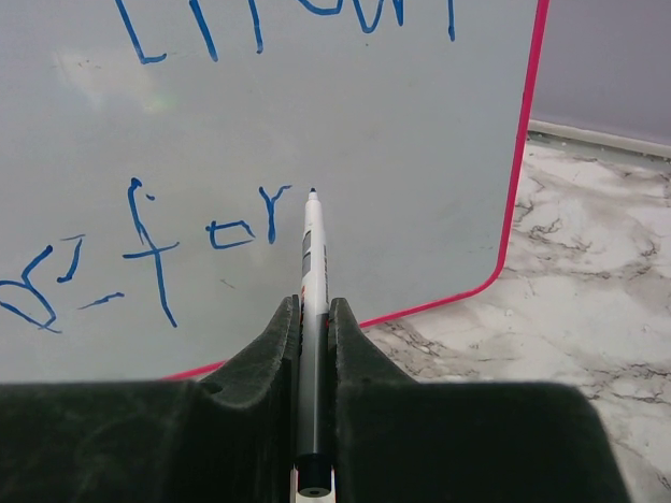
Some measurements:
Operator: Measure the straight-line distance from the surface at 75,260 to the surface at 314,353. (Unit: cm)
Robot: roughly 16cm
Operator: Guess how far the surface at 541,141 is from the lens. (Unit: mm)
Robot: roughly 424mm
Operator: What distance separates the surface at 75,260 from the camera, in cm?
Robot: roughly 21cm
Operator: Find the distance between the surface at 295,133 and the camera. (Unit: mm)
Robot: roughly 201mm
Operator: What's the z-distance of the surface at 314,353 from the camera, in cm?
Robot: roughly 12cm
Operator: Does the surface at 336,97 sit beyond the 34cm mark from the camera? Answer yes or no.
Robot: no
